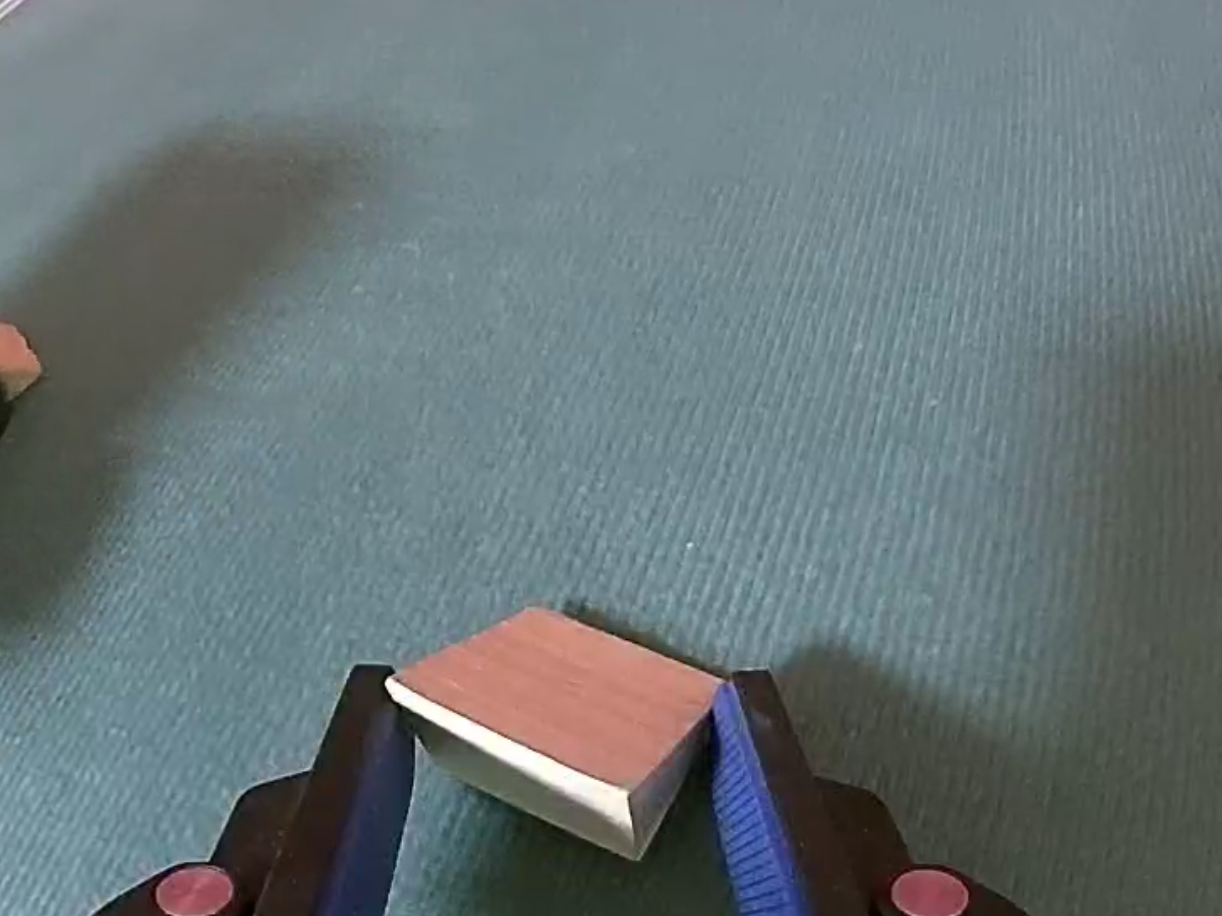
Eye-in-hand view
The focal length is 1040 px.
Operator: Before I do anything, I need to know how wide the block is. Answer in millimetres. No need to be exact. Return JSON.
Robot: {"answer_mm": 34}
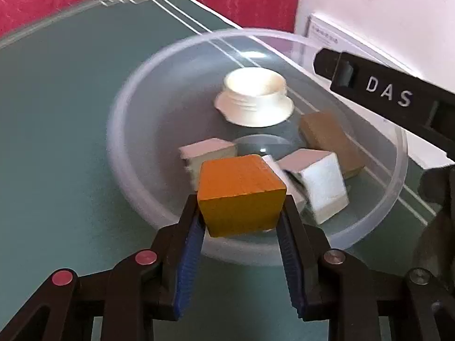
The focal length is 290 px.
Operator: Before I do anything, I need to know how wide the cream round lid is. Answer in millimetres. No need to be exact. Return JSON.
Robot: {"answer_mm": 61}
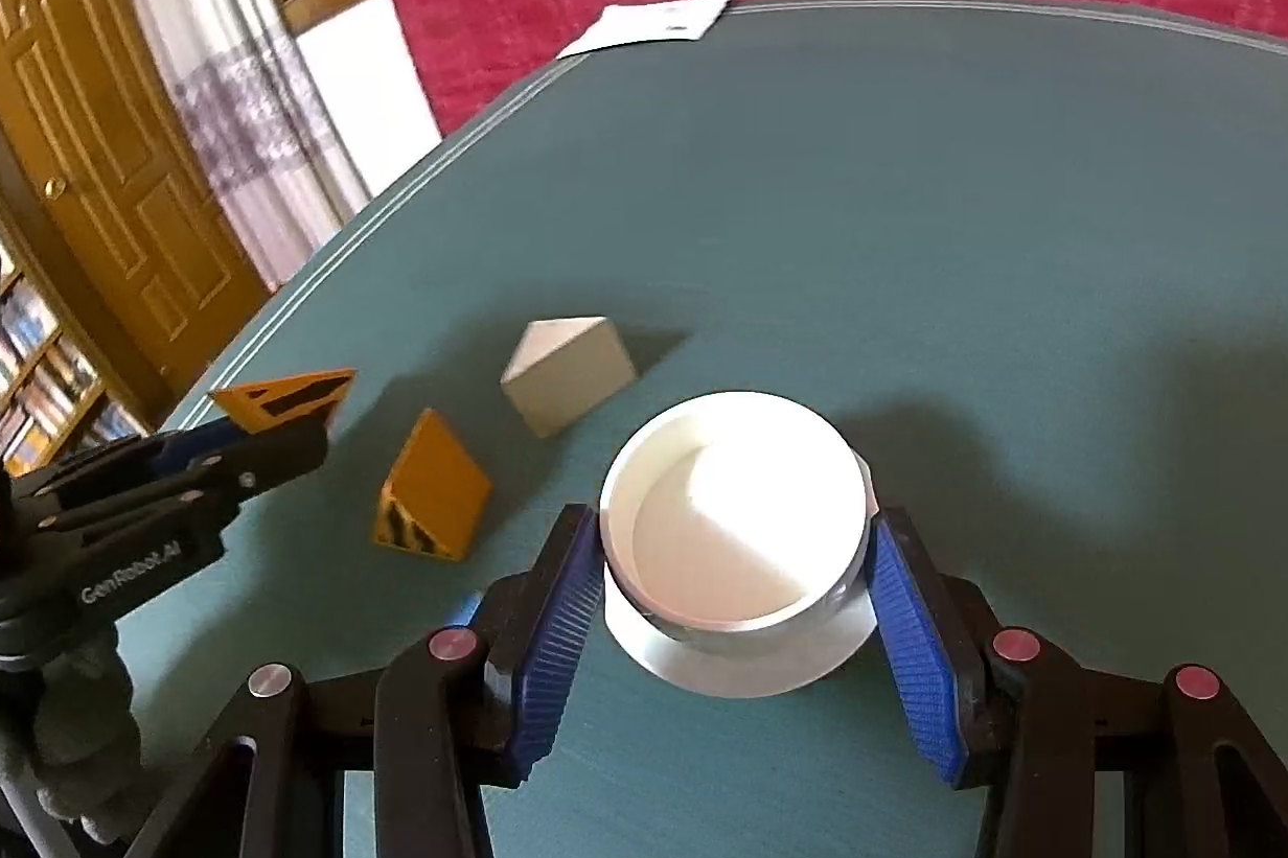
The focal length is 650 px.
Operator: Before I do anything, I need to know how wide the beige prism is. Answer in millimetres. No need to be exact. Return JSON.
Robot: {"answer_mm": 41}
